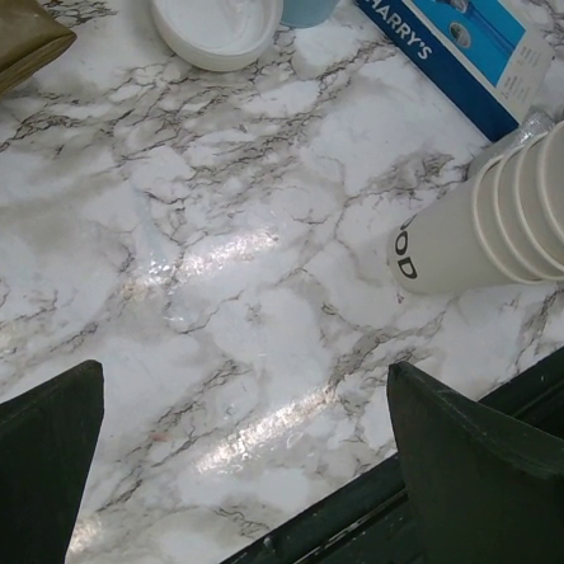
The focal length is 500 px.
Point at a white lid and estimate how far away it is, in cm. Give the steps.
Pixel: (219, 34)
Opposite edges: (161, 35), (272, 35)
Size in the image = 272 − 161 = 111 px
True size ≈ 7.9 cm
Depth = focal length × true size ÷ size in the image = 500 × 7.9 ÷ 111 = 35.6 cm
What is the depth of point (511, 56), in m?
0.468
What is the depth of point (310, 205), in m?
0.389
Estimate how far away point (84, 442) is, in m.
0.132
